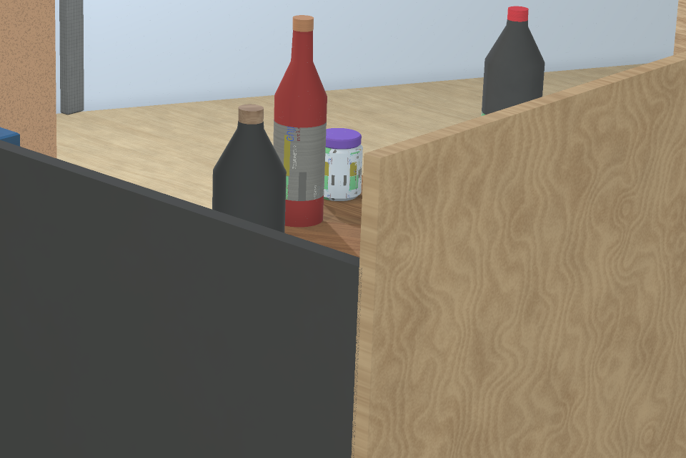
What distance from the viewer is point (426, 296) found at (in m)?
2.007

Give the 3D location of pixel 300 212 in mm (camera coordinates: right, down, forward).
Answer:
(-61, -23, 2898)

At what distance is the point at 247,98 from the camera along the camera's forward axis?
5.829 m

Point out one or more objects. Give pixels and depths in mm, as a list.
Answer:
- jar (343,164): 3008 mm

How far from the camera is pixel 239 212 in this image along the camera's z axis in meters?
2.369

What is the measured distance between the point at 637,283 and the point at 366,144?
10.271ft

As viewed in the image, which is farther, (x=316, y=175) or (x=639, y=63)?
(x=639, y=63)

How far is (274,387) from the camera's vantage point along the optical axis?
6.759 ft

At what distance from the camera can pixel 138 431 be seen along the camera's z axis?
221.8cm

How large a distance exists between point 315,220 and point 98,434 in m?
0.732

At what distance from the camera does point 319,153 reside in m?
2.882

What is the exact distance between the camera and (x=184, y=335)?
2.132 meters

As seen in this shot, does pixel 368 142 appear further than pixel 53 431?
Yes

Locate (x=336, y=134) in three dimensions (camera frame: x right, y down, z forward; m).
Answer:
(-0.009, -0.142, 3.022)

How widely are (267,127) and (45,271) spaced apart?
3321 millimetres

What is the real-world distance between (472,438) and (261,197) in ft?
1.368

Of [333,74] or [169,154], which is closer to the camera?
[169,154]

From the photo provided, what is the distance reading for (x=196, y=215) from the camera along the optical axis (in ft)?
6.811
